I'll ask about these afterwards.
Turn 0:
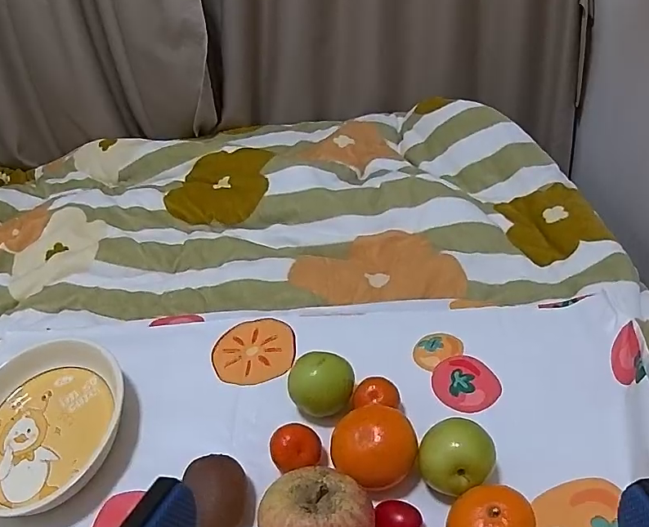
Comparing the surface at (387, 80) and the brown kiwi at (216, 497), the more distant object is the surface at (387, 80).
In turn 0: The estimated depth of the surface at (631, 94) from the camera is 1020mm.
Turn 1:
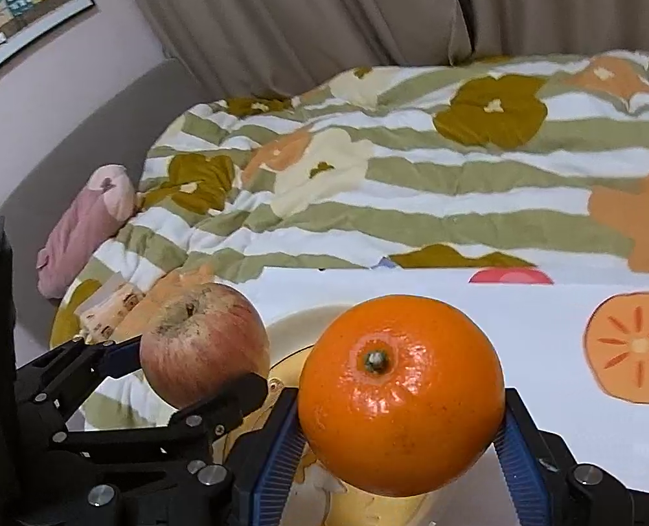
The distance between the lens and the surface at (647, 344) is 186mm.
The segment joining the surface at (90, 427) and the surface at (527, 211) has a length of 918mm.
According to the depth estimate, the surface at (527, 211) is 542mm from the camera.
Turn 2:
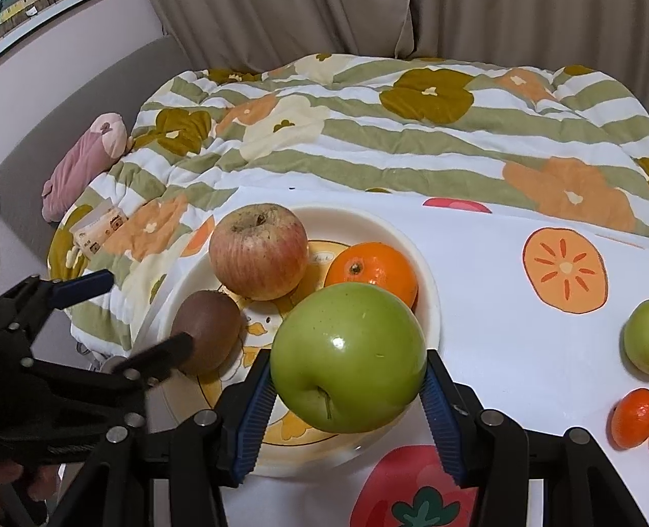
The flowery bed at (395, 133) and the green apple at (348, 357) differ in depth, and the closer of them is the green apple.
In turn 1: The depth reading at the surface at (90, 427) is 678mm.
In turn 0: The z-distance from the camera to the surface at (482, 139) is 1091mm.
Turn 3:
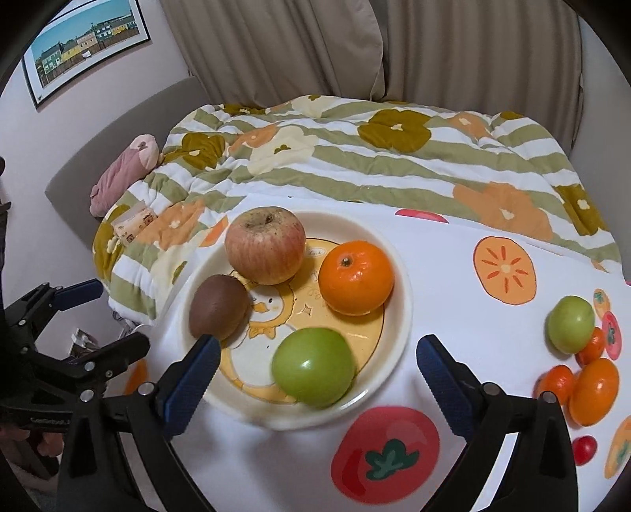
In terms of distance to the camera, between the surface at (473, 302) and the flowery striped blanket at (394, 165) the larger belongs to the flowery striped blanket at (394, 165).
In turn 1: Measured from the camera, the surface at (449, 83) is 886mm away.
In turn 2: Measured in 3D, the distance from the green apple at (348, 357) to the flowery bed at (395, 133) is 688mm.
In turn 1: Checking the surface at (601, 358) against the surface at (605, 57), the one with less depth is the surface at (601, 358).
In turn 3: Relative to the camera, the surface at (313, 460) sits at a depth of 138mm.
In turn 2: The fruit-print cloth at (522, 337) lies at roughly 177mm from the camera.
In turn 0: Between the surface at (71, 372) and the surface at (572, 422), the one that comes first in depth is the surface at (572, 422).
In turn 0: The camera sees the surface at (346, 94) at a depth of 1416mm.
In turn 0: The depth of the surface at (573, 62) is 1236mm.
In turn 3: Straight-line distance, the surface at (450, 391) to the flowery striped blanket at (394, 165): 656mm.
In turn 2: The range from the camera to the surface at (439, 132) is 624mm.
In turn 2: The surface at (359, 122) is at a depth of 707mm.
